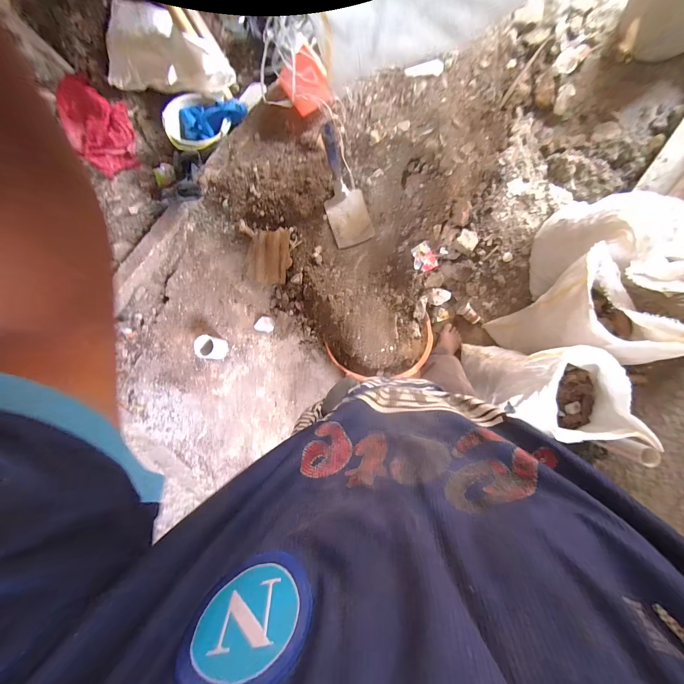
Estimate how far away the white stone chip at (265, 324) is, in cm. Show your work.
Opposite edges: (253, 325), (274, 325)
Actual span ≈ 9.9 cm
Span in the image = 274 - 253 = 21 px
Focal length ≈ 300 px
Distance from the camera = focal length × actual span / span in the image = 300 × 9.9 / 21 = 141.4 cm
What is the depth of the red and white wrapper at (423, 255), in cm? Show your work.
Opposite edges: (416, 245), (431, 271)
Actual span ≈ 12.6 cm
Span in the image = √((431 - 416)² + (271 - 245)²) = 30 px
Distance from the camera = focal length × actual span / span in the image = 300 × 12.6 / 30 = 126.0 cm
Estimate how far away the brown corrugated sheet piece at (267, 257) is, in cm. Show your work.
Opposite edges: (270, 230), (270, 286)
Actual span ≈ 25.0 cm
Span in the image = 286 - 230 = 56 px
Distance from the camera = focal length × actual span / span in the image = 300 × 25.0 / 56 = 133.9 cm
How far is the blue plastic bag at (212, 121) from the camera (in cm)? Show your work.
Opposite edges: (179, 127), (247, 109)
Actual span ≈ 29.6 cm
Span in the image = √((247 - 179)² + (127 - 109)²) = 70 px
Distance from the camera = focal length × actual span / span in the image = 300 × 29.6 / 70 = 126.9 cm
